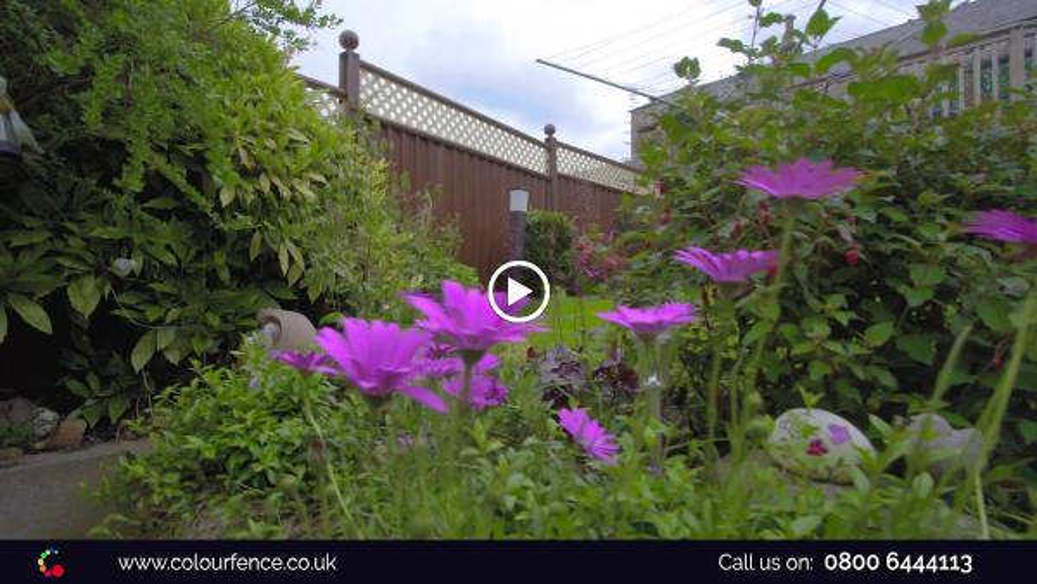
* **the garden ornament at (818,444) measured length:** 5.8 in
* **3D distance between the garden ornament at (818,444) and the flower stem at (329,463):** 25.5 in
* **sensor-to-garden ornament at (818,444) distance:** 39.2 in
